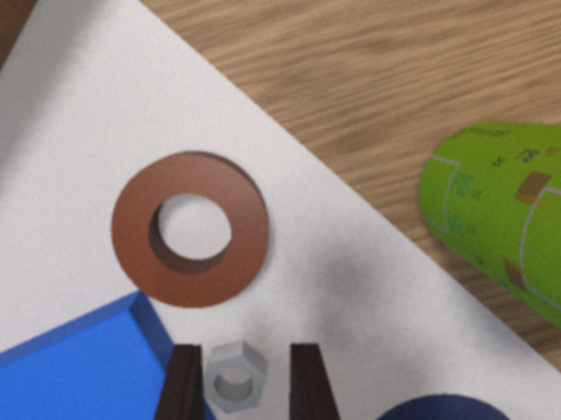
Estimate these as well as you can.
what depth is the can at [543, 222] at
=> 0.109 m
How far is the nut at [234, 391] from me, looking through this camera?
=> 0.204 m
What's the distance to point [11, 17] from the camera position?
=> 0.162 m
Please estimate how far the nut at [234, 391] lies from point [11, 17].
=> 0.175 m
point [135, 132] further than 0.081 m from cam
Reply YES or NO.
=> YES
